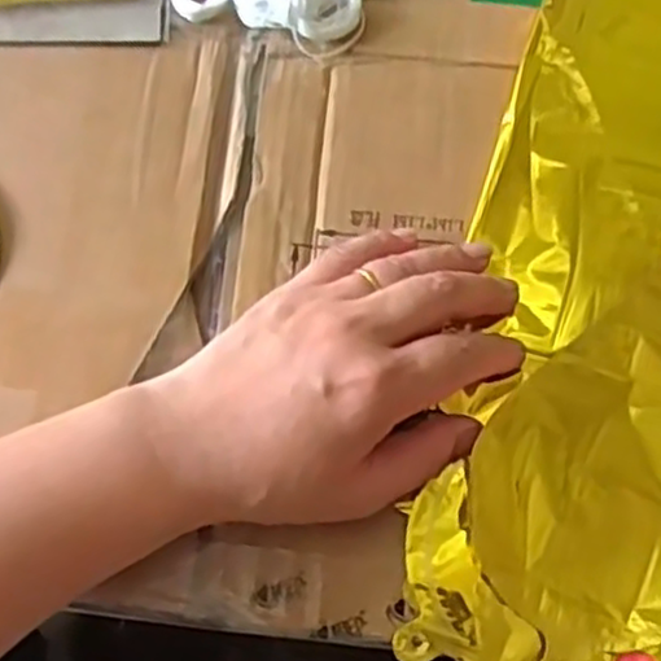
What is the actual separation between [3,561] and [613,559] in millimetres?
214

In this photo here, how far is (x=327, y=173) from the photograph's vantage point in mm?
390

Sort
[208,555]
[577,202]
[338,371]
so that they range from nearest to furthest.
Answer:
1. [338,371]
2. [208,555]
3. [577,202]

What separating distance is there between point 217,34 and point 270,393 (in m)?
0.194

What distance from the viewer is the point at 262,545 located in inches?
13.30

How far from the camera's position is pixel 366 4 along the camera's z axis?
417mm

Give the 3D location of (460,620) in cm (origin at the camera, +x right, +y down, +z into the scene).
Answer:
(4.8, 10.7, 32.5)

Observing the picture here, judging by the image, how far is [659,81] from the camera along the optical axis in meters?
0.399

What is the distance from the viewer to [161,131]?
400 millimetres

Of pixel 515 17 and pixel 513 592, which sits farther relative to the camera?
pixel 515 17

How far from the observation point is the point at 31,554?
0.283 m

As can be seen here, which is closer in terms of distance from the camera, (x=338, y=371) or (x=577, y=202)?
(x=338, y=371)

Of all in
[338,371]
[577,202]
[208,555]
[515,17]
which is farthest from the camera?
[515,17]

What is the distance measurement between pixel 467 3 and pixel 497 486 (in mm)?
224

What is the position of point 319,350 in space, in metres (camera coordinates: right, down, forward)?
(-0.003, 0.007, 0.306)

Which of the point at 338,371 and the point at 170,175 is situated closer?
the point at 338,371

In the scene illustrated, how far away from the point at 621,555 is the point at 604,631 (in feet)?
0.095

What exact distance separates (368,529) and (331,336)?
8.1cm

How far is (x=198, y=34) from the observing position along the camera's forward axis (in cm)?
41.9

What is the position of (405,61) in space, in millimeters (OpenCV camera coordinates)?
(33, -117, 408)

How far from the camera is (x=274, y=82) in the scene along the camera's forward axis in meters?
0.407

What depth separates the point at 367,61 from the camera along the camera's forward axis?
0.409 metres

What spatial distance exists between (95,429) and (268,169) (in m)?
0.147
